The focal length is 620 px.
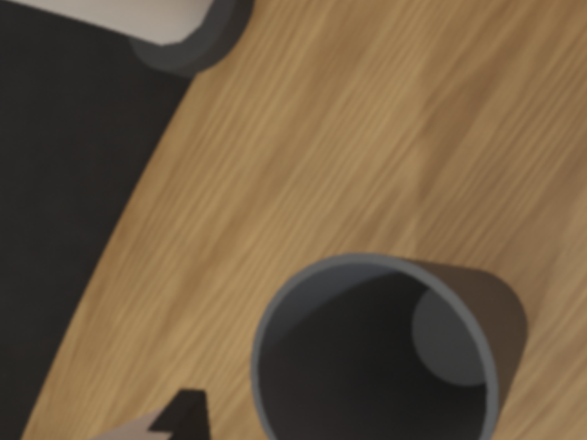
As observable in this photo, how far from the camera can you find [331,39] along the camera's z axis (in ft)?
1.017

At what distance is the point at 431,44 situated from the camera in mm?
281

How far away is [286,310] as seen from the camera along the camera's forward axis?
0.200 m

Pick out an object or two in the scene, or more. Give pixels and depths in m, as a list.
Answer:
- cup (386, 373): 0.255 m

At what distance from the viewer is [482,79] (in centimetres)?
26.8

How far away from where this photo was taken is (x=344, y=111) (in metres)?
0.306

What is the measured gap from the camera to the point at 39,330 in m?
0.887

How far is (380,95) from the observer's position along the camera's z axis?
29.5 centimetres
